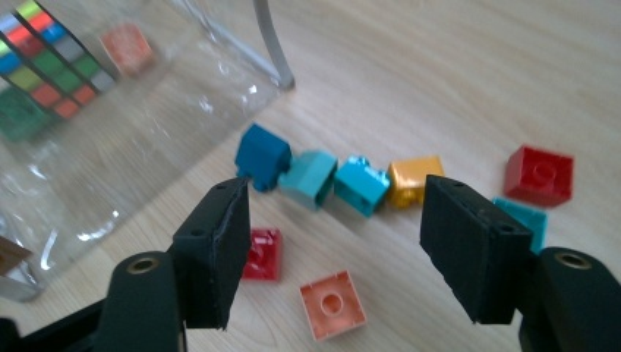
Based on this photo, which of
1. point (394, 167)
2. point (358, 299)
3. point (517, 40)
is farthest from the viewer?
point (517, 40)

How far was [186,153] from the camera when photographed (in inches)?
9.84

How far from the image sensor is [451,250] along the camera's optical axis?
8.8cm

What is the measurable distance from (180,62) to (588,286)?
311 mm

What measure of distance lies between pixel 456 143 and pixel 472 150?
12 mm

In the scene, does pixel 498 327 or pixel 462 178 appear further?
pixel 462 178

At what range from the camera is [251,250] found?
19.7 cm

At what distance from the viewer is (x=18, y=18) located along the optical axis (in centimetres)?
24.1

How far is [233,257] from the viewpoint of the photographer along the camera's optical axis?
8.5cm

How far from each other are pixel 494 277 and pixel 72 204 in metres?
0.28

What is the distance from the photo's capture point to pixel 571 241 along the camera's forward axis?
20.5 centimetres

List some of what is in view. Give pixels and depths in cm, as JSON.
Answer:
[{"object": "teal bricks", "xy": [361, 184], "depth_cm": 19.7}, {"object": "small red brick", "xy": [262, 253], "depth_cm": 19.5}]

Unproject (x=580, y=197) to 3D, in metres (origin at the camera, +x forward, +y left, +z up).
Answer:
(0.216, -0.186, -0.014)

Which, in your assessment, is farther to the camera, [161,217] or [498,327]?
[161,217]

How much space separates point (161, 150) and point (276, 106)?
0.10 meters

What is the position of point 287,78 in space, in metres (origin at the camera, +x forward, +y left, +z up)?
(0.260, 0.017, 0.081)

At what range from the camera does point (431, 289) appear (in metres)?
0.20

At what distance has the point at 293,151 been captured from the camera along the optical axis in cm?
24.4
